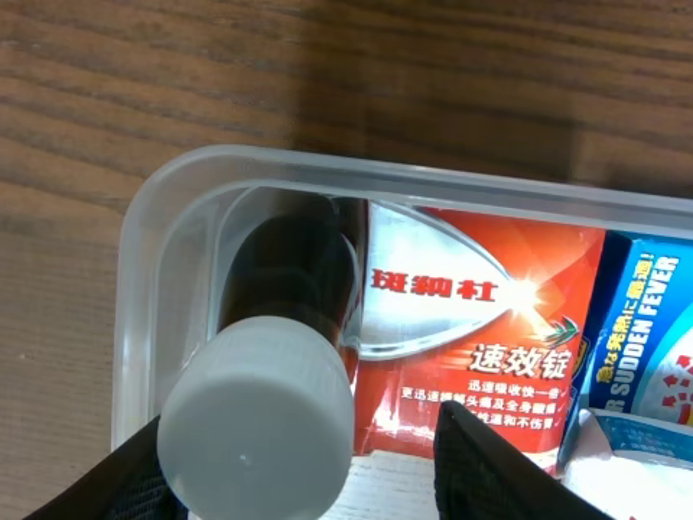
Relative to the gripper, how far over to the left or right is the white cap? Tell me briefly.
From here, 5 mm left.
